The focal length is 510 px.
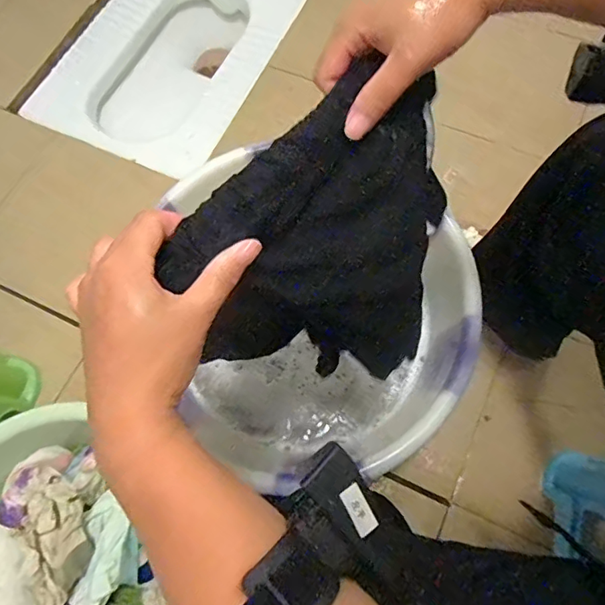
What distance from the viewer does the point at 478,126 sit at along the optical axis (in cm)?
87.4

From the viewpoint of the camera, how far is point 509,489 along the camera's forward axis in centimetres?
72.0

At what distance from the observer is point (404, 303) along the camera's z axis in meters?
0.419

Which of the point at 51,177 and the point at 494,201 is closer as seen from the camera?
the point at 494,201

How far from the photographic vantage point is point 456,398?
60.8cm

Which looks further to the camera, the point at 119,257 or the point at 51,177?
the point at 51,177

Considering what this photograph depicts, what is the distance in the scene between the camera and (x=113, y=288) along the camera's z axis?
9.87 inches

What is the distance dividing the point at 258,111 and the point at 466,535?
793 millimetres

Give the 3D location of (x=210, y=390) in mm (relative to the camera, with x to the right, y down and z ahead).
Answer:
(-130, 124, 742)

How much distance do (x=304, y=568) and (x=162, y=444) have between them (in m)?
0.089

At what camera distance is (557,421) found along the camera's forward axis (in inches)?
28.58

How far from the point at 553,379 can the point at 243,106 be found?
715 mm

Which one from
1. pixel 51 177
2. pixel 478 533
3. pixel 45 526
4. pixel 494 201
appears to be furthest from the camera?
pixel 51 177

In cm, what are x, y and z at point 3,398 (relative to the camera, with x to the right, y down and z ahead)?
(-42.7, 13.6, 75.7)

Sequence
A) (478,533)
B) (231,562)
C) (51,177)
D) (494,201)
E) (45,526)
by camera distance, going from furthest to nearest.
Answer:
(51,177) → (494,201) → (478,533) → (45,526) → (231,562)

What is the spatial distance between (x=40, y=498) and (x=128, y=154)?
0.588 m

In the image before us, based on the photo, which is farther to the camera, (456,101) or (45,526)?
(456,101)

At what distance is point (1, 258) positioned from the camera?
0.885 metres

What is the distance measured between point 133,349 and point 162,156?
759 mm

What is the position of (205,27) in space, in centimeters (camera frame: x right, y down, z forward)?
(-21.2, -60.5, 109.4)

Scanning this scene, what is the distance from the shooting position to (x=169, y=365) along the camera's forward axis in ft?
0.823

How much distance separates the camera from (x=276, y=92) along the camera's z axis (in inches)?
38.20

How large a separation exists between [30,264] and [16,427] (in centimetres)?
34.9
